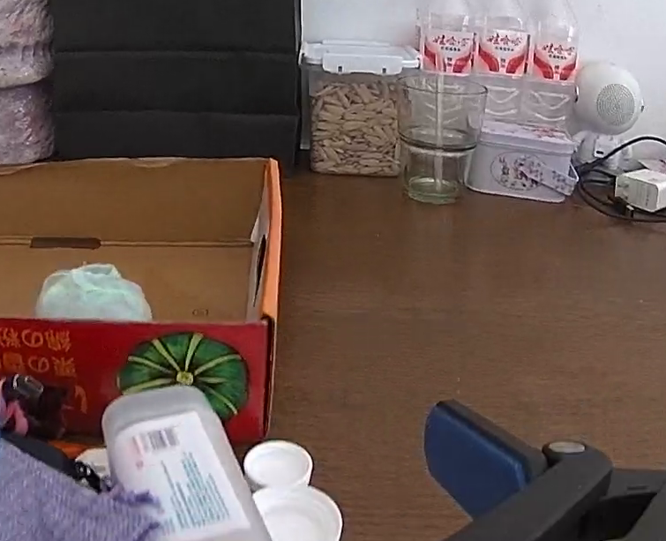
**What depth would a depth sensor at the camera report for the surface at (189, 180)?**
That's 0.48 m.

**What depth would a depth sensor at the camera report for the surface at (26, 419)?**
That's 0.27 m.

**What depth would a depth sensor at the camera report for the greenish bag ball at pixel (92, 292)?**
That's 0.32 m.

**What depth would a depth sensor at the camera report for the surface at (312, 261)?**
That's 0.50 m.

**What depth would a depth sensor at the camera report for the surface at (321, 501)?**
That's 0.26 m.

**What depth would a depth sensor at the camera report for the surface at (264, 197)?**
That's 0.47 m.

